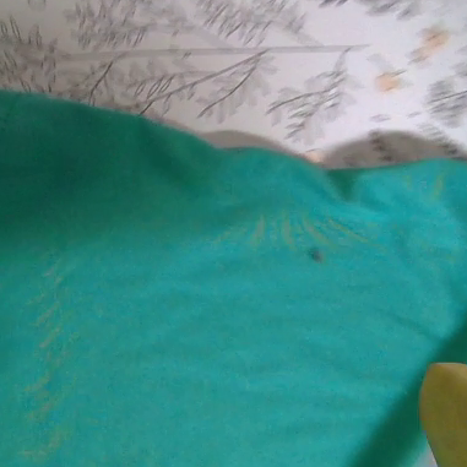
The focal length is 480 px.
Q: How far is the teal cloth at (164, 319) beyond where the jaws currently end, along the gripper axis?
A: 6.8 cm
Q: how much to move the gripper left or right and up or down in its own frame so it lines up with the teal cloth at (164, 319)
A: 0.6 cm left, 3.6 cm down
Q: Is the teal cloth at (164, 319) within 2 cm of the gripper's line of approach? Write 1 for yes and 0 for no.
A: 0
